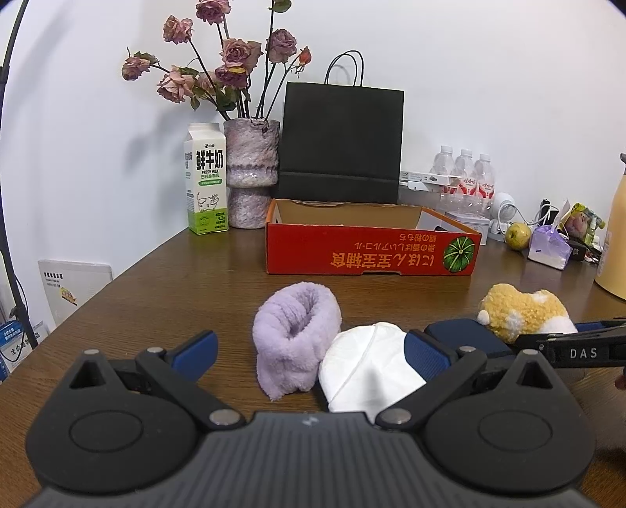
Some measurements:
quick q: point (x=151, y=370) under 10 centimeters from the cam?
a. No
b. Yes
b
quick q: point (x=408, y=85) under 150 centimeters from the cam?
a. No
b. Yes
b
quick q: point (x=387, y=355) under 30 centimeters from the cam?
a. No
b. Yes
b
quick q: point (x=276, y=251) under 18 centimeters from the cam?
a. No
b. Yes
a
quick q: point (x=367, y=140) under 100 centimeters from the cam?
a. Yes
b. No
a
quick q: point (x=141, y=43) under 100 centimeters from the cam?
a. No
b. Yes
b
